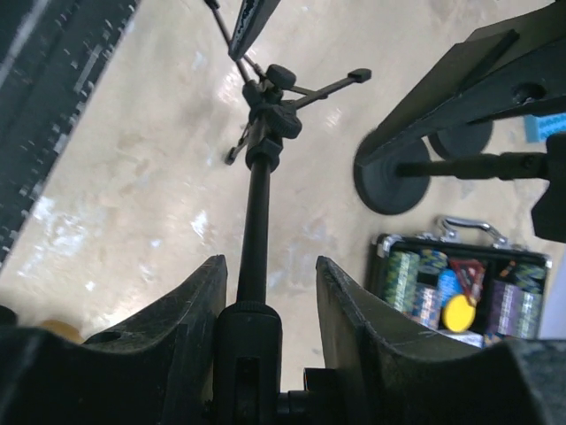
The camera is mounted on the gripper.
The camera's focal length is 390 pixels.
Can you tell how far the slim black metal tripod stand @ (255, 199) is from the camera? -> 19 centimeters or so.
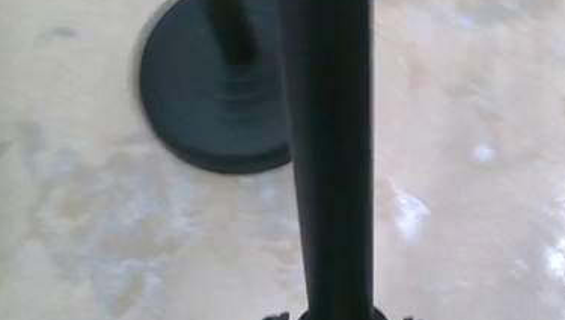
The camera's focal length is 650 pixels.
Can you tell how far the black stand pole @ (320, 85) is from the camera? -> 8 centimeters or so.
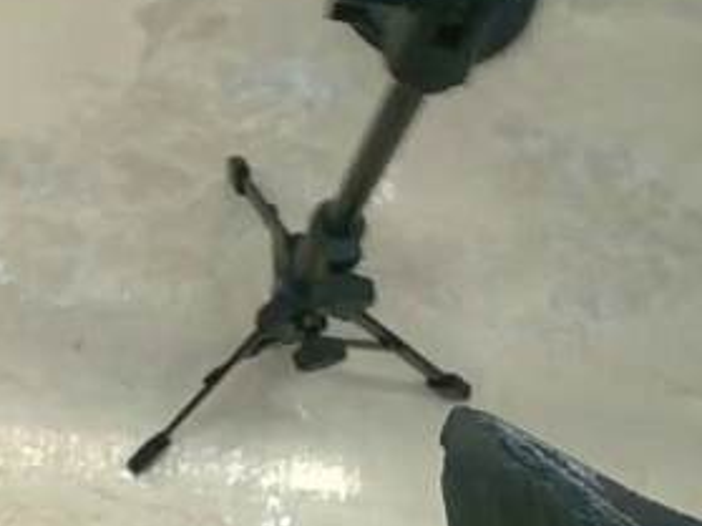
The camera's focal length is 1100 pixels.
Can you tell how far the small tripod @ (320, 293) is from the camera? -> 41 centimeters or so.
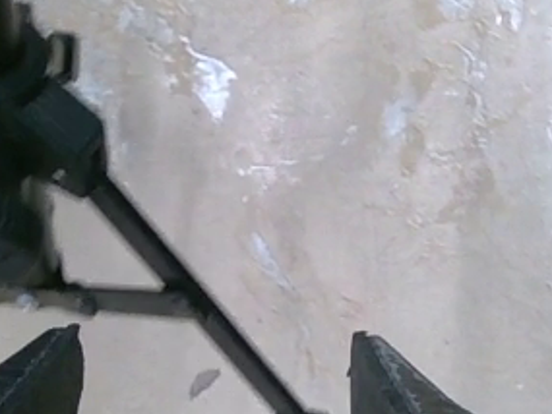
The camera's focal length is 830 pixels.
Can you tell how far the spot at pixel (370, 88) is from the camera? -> 31 centimeters or so.
